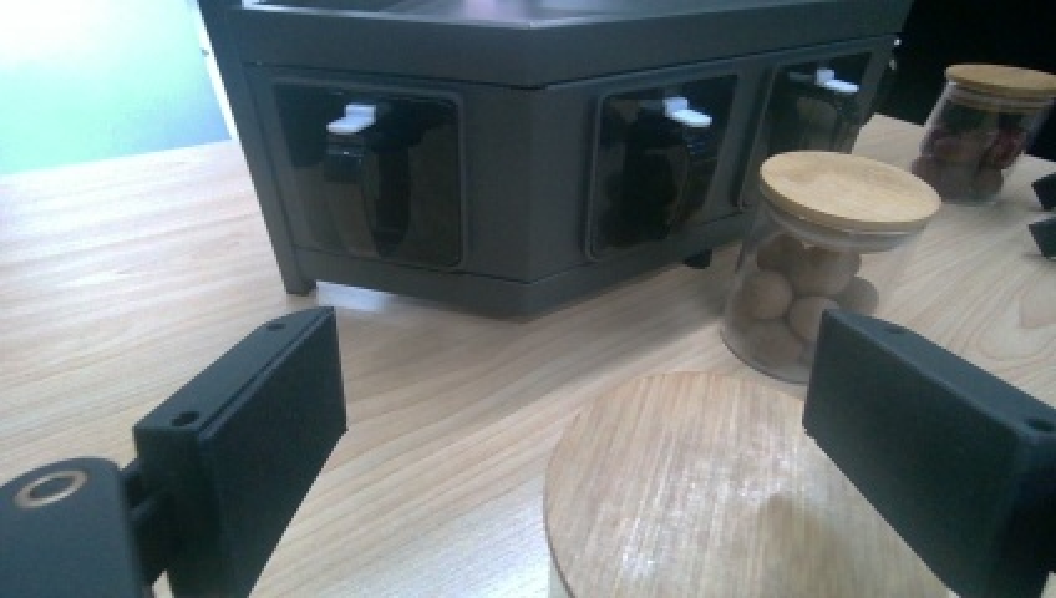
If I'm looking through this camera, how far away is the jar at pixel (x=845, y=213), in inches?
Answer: Roughly 7.5 inches
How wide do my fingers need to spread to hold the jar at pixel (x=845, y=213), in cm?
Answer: Roughly 5.8 centimetres
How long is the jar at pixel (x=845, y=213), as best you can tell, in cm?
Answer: Roughly 9.5 centimetres
